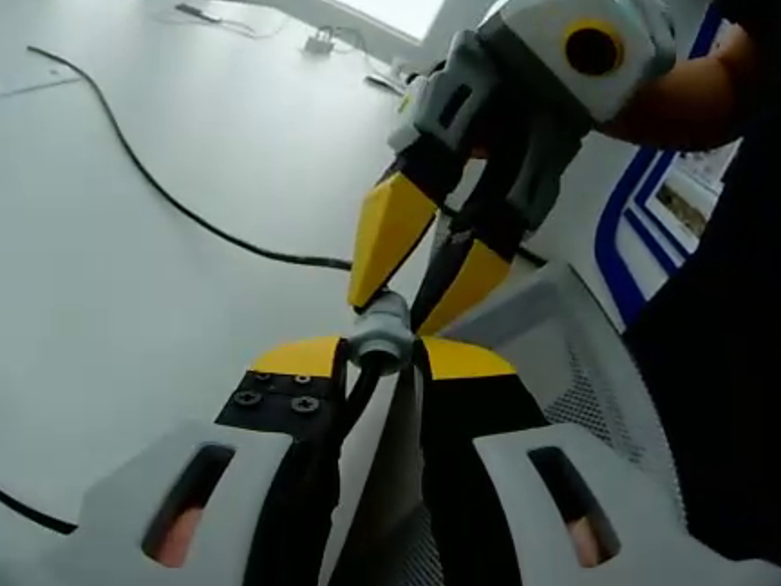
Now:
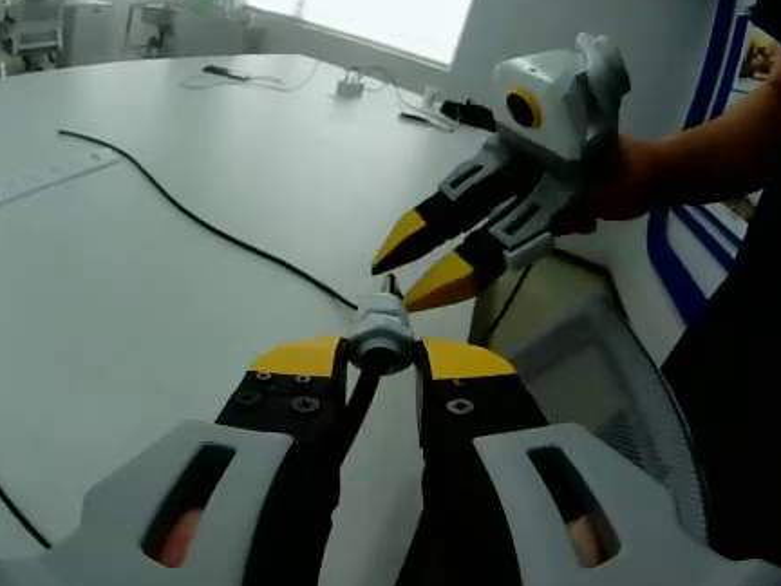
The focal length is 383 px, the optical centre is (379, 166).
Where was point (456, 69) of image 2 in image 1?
[427, 44]
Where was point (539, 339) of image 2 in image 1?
[498, 306]
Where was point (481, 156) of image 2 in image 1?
moved
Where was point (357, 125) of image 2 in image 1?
[321, 81]
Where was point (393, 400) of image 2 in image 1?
hidden
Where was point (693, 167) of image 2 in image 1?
moved
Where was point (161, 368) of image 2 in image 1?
[90, 294]
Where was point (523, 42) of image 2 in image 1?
hidden
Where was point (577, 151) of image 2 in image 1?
moved
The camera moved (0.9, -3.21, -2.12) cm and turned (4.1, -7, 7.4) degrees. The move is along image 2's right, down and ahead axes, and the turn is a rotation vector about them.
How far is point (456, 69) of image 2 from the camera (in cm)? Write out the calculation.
In image 1: (427, 44)
Lens distortion: small
Corrected for the turn = (427, 44) rotated by (-4.1, 7, -7.4) degrees = (459, 63)
Parallax in y = 63 − 69 = -6 px, too small to triangulate
Estimated depth ≈ 239.1 cm
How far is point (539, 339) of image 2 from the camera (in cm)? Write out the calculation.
In image 1: (498, 306)
Lens distortion: too large to triangulate
Estimated depth ≈ 30.6 cm
